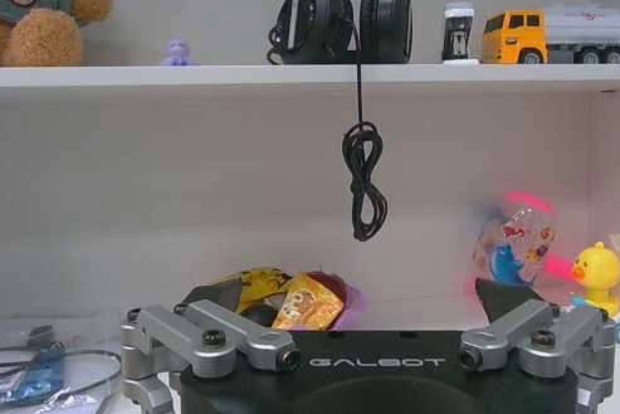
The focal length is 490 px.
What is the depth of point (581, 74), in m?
0.564
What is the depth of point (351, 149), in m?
0.484
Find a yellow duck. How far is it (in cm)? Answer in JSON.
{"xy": [597, 266], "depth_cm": 60.8}
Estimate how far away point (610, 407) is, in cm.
48.4
